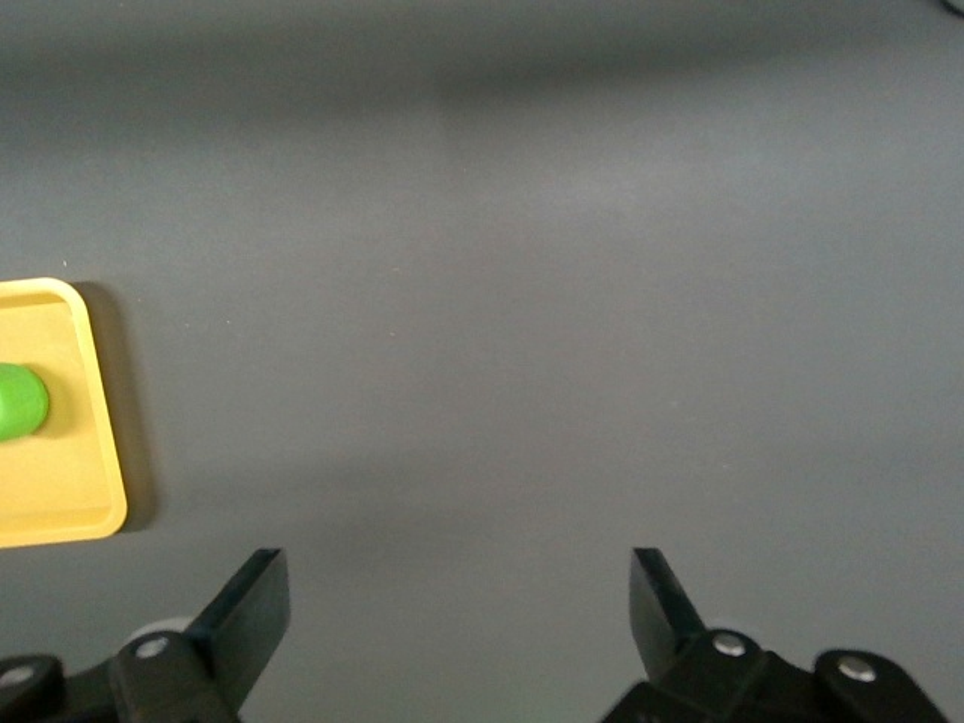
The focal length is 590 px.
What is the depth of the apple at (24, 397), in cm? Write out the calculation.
Real span: about 6.8 cm
Edge pixels: (24, 366), (24, 436)
Span in pixels = 436 - 366 = 70 px
Distance = focal length * real span / span in pixels = 590 * 6.8 / 70 = 57.3 cm
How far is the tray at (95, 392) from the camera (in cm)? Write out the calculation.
Real span: about 26.4 cm
Edge pixels: (64, 282), (64, 543)
Span in pixels = 543 - 282 = 261 px
Distance = focal length * real span / span in pixels = 590 * 26.4 / 261 = 59.7 cm
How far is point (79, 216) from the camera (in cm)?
56.8
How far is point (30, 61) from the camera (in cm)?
54.8
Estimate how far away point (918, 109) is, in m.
0.540
